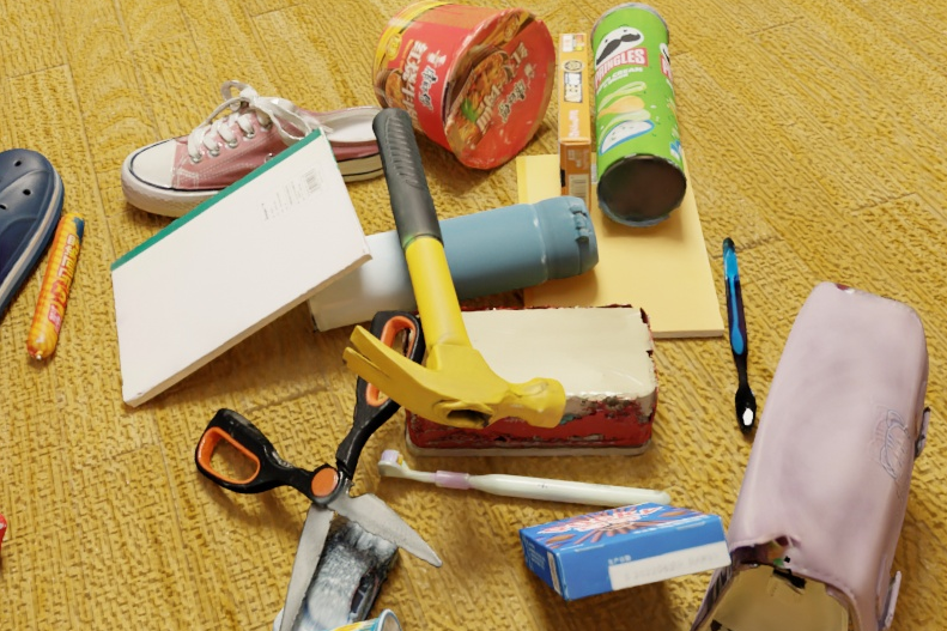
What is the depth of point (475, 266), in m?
0.782
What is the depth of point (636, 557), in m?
0.595
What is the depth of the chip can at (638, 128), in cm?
92.3
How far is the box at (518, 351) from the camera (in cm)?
73.8
